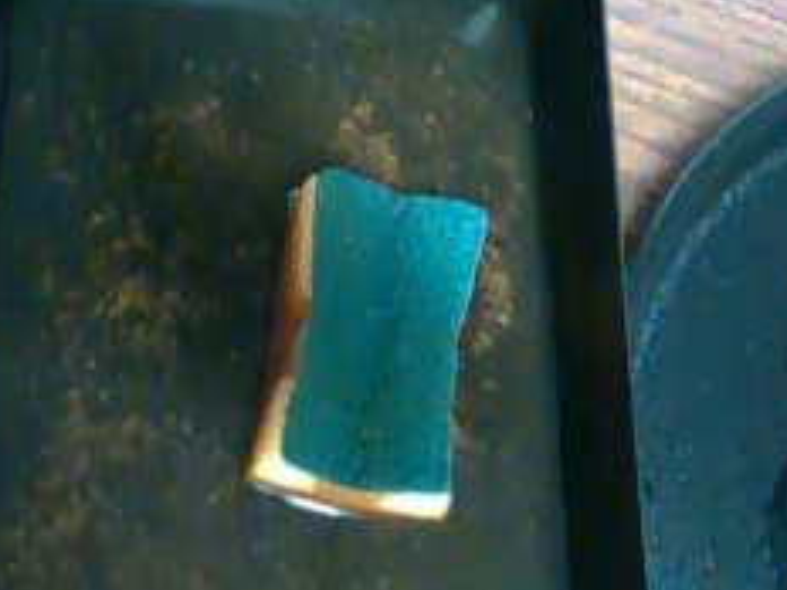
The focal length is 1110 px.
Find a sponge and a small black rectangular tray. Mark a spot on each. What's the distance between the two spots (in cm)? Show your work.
Sponge: at (388, 245), depth ≈ 30.6 cm
Small black rectangular tray: at (259, 18), depth ≈ 35.1 cm
Offset in the image plane ≈ 8.8 cm
Depth offset = 35.1 - 30.6 = 4.5 cm
Total distance = sqrt(offset in the image plane^2 + depth offset^2) = sqrt(8.8^2 + 4.5^2) = 9.9 cm
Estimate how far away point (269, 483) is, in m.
0.293
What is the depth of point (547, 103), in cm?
35.3
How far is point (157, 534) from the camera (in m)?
0.299
